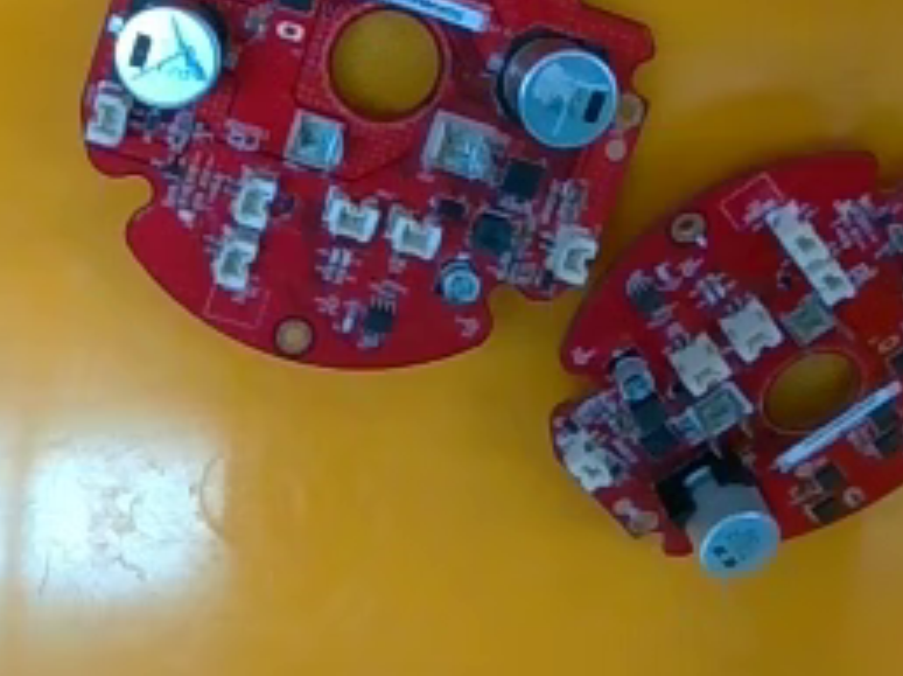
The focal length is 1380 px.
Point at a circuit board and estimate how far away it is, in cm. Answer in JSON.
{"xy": [211, 57], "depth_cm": 21.1}
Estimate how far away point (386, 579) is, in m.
0.282
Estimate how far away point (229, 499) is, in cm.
27.2
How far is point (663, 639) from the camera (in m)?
0.294
